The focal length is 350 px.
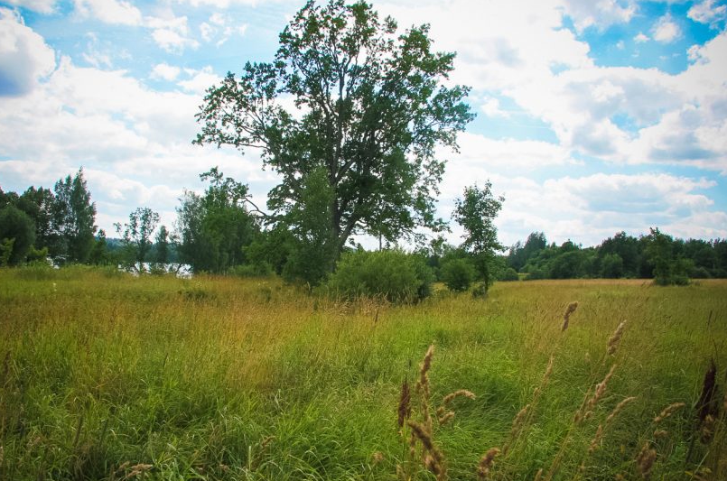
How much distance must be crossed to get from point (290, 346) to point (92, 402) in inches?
99.6

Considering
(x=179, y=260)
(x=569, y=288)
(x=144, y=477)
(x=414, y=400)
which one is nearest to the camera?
(x=144, y=477)

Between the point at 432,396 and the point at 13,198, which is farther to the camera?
the point at 13,198

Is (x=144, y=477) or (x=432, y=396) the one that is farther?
(x=432, y=396)

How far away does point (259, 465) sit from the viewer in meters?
2.83

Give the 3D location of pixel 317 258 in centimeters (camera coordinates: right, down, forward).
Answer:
(-204, 78, 1522)

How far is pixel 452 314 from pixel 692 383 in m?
4.05

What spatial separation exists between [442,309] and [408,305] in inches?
51.5

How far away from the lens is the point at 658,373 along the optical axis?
5.26 metres

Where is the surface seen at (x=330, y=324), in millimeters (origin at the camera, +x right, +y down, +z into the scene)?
(-640, 1602, 6722)

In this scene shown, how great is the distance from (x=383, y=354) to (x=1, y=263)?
25325mm

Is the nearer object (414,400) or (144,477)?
(144,477)

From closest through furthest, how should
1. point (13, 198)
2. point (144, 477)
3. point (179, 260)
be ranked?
1. point (144, 477)
2. point (13, 198)
3. point (179, 260)

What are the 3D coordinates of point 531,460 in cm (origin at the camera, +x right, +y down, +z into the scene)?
(143, 189, 315)

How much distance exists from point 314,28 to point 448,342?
18.8 meters

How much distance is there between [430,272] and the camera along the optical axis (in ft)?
50.0

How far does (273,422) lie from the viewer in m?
3.31

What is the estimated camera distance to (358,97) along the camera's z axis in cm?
2069

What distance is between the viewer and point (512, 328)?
7499 millimetres

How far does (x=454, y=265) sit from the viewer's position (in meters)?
20.6

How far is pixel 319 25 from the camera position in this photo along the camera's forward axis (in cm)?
1931

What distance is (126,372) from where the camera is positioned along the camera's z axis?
383cm

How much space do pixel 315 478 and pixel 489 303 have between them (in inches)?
387
